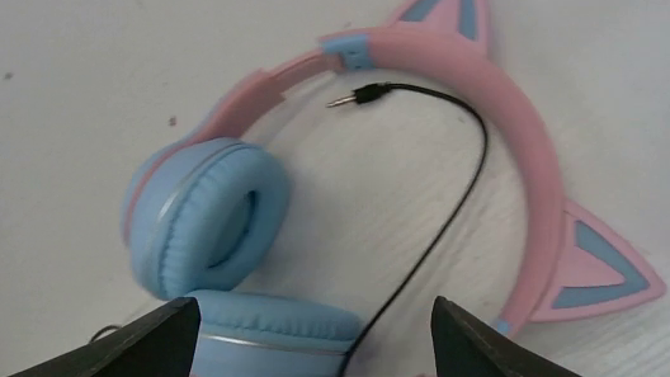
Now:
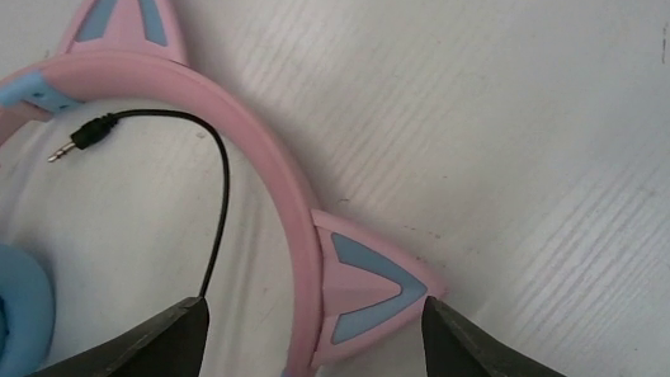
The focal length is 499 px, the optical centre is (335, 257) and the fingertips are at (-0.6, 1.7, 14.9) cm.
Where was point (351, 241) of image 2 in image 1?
[592, 231]
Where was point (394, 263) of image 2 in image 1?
[625, 258]
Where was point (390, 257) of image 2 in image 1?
[623, 252]
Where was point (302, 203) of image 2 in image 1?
[559, 190]
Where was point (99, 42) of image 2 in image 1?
[419, 25]
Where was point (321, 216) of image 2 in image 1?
[572, 205]
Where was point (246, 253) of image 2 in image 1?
[472, 224]
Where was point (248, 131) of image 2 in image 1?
[529, 123]
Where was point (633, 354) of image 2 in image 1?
out of view
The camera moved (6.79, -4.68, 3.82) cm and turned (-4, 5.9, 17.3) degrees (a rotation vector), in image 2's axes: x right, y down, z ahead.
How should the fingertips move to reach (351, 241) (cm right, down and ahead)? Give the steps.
In image 1: (592, 231)
Lens distortion: small
Corrected for the turn = (592, 231) rotated by (4, -5.9, -17.3) degrees = (510, 133)
Disparity in x = 510 - 351 = 159 px
Pixels from centre = 510 - 335 = 175 px
Depth = (focal length · move right - pixels from centre · move ahead) / disparity = (499 · 6.79 - 175 · 3.82) / 159 = (3388.21 - 668.5) / 159 = 2719.71 / 159 = 17.1 cm
Right of the camera = (x - centre x) · depth / focal length = (351 - 335) · 17.1 / 499 = 0.5 cm
Down from the camera = (y - centre y) · depth / focal length = (241 - 257) · 17.1 / 499 = -0.5 cm
From the fingertips = (right, down, depth) - fingertips = (0.5, -0.5, 17.1) - (-0.6, 1.7, 14.9) = (1.1, -2.2, 2.2) cm
Between the fingers? no
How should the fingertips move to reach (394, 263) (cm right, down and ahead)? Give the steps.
In image 1: (625, 258)
Lens distortion: small
Corrected for the turn = (625, 258) rotated by (4, -5.9, -17.3) degrees = (545, 149)
Disparity in x = 545 - 394 = 151 px
Pixels from centre = 545 - 335 = 210 px
Depth = (focal length · move right - pixels from centre · move ahead) / disparity = (499 · 6.79 - 210 · 3.82) / 151 = (3388.21 - 802.2) / 151 = 2586.01 / 151 = 17.1 cm
Right of the camera = (x - centre x) · depth / focal length = (394 - 335) · 17.1 / 499 = 2.0 cm
Down from the camera = (y - centre y) · depth / focal length = (263 - 257) · 17.1 / 499 = 0.2 cm
From the fingertips = (right, down, depth) - fingertips = (2.0, 0.2, 17.1) - (-0.6, 1.7, 14.9) = (2.6, -1.5, 2.2) cm
Between the fingers? no
